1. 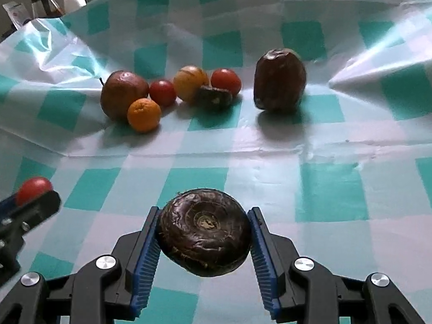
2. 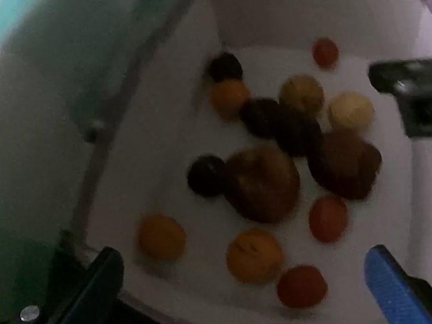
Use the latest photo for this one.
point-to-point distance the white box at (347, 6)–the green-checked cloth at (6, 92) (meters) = 0.32
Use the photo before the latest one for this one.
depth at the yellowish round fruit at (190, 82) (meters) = 0.30
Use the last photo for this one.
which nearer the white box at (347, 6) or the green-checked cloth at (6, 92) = green-checked cloth
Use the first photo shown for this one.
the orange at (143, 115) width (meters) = 0.04
